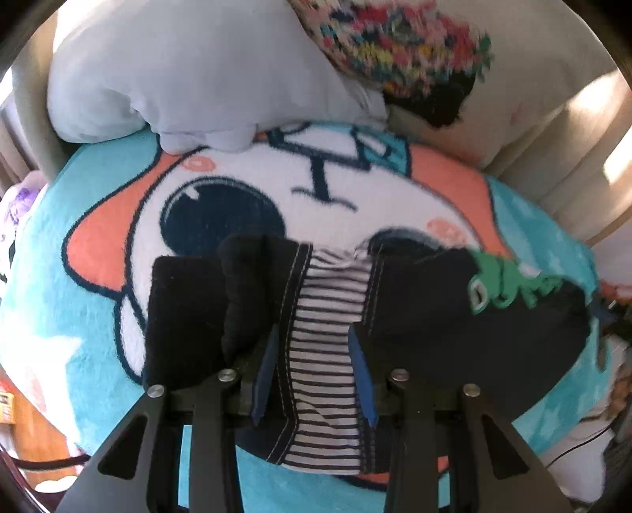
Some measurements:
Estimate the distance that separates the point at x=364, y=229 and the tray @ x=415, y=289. No tray visible
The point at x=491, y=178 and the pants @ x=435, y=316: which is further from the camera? The point at x=491, y=178
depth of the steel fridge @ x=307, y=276 Not in the image
